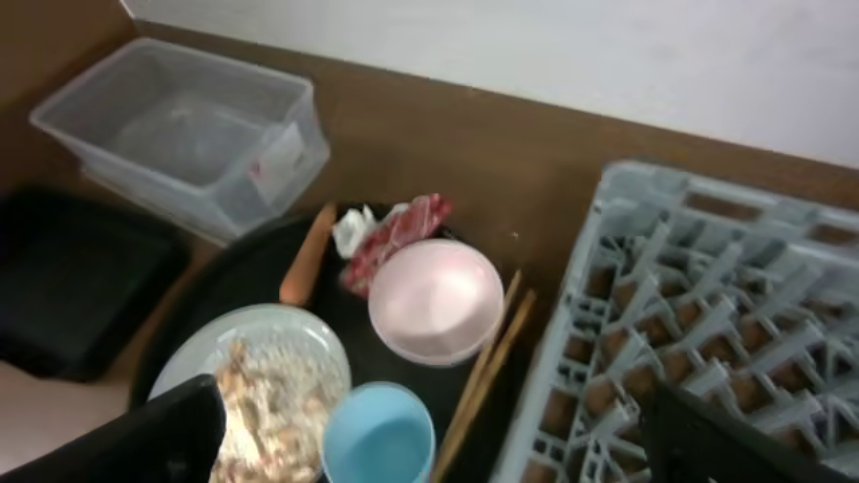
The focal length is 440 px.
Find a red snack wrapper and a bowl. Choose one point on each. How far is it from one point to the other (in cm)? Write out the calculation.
Red snack wrapper: at (410, 226), depth ~ 45.3 cm
Bowl: at (436, 290), depth ~ 44.2 cm
Gap in the image plane ~ 7.1 cm
Depth gap = 45.3 - 44.2 = 1.1 cm
Straight-line distance = sqrt(gap in the image plane**2 + depth gap**2) = sqrt(7.1**2 + 1.1**2) = 7.2 cm
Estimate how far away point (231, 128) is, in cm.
63.6
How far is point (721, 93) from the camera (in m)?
0.49
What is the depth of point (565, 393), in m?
0.37
